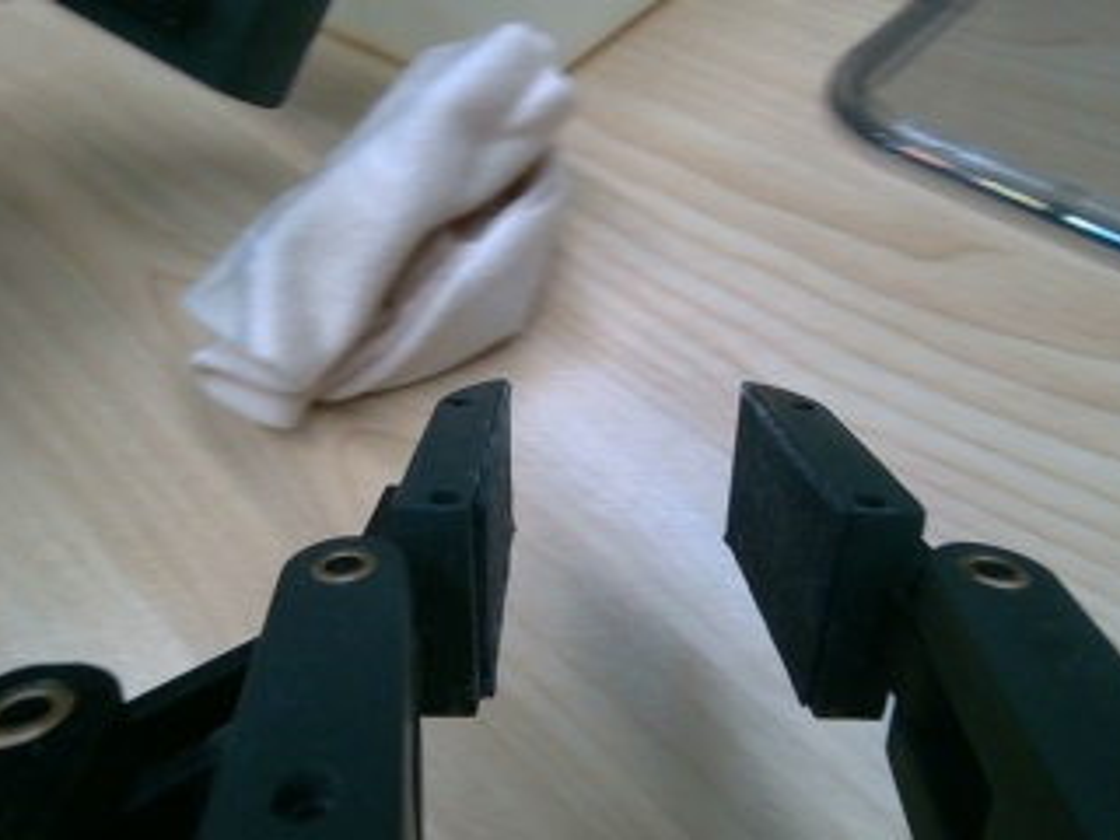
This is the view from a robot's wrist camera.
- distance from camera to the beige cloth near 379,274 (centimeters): 14.2
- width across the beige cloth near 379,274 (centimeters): 4.7
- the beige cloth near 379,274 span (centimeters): 9.1
